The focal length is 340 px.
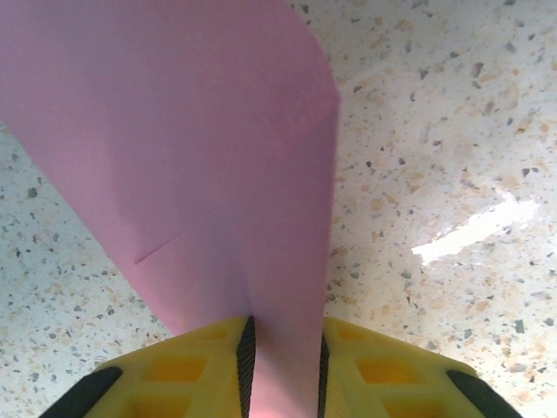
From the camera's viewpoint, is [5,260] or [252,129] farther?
[5,260]

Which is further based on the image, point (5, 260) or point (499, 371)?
point (5, 260)

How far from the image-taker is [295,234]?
9.7cm

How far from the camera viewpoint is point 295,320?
10.1cm

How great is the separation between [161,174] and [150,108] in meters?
0.019

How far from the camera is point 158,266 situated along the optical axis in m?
0.106

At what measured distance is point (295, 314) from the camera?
10.1cm

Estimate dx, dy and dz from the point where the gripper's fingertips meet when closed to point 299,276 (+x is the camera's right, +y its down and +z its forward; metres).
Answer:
(0.005, -0.014, 0.006)

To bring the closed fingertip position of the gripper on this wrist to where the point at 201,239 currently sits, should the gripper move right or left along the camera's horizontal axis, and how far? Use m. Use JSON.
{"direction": "left", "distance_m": 0.024}

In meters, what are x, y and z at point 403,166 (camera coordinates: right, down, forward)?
(0.033, -0.011, 0.090)

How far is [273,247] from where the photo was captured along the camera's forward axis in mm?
98

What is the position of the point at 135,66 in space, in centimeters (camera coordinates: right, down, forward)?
(-4.0, -3.9, 9.4)

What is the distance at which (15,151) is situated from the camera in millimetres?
108

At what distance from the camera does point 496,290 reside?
93 mm

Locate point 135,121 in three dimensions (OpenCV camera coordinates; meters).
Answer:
(-0.041, -0.025, 0.097)

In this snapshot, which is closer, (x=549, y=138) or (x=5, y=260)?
(x=549, y=138)

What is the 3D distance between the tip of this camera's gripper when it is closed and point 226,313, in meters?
0.021

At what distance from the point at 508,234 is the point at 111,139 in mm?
114

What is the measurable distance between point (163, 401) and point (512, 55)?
0.346 ft

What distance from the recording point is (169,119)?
9.5 centimetres

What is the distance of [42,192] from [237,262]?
6.9 centimetres

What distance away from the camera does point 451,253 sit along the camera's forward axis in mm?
93

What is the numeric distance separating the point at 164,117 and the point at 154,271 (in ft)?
0.155

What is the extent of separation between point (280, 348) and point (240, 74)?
0.080 meters

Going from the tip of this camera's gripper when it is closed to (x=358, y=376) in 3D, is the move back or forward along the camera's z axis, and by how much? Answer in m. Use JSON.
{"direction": "back", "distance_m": 0.033}
